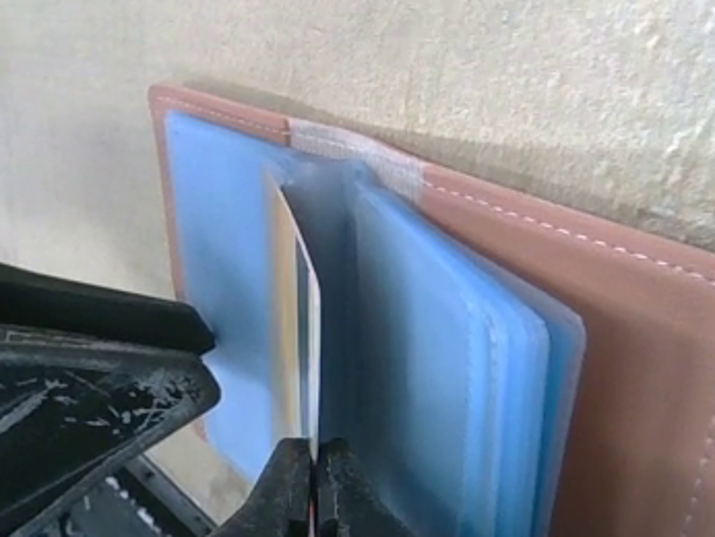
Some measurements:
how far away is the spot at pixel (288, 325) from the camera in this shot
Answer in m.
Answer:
0.165 m from the camera.
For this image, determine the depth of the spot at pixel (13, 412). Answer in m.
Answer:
Its depth is about 0.157 m.
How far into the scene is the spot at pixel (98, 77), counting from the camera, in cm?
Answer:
Roughly 24.8 cm from the viewpoint.
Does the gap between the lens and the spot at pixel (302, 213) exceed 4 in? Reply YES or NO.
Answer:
YES.
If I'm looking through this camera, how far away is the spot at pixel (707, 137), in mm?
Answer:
100 mm or so.
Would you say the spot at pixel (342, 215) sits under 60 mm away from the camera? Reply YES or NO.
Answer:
NO.
